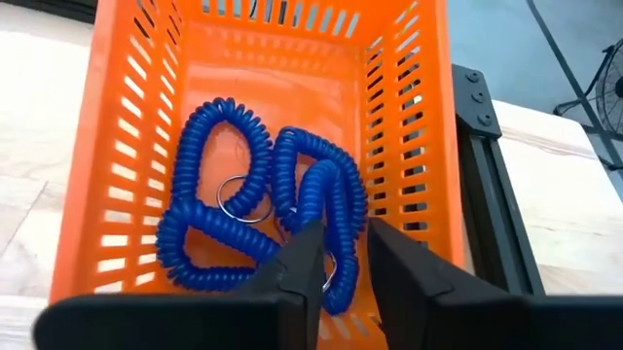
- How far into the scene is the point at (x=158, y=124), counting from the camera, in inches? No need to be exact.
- about 5 inches
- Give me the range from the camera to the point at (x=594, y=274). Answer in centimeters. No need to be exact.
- about 19 centimeters
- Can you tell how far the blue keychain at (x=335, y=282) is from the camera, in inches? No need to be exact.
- about 5 inches
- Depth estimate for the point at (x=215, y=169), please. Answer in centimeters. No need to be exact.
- about 16 centimeters
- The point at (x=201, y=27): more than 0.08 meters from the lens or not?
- yes
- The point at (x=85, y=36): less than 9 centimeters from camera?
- no
